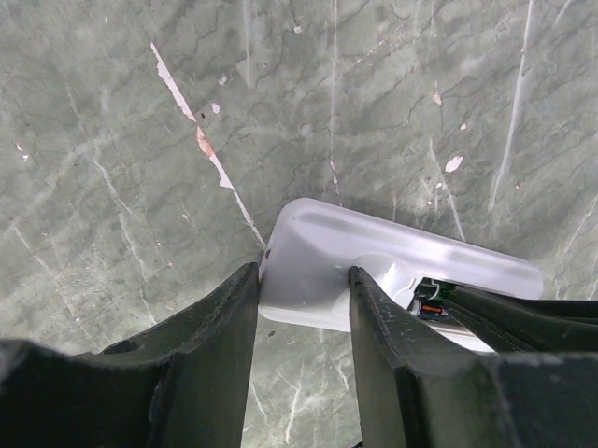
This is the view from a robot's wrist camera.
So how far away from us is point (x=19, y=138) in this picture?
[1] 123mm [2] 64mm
1

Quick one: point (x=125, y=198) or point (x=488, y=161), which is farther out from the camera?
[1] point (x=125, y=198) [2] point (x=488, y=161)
2

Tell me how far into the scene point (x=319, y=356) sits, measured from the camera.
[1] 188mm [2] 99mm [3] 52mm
1

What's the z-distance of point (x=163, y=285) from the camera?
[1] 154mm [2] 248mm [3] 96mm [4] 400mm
1

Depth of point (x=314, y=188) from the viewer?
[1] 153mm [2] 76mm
1

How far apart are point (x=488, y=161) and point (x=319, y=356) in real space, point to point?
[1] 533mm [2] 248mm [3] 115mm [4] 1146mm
3

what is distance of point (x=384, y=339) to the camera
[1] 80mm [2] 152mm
1

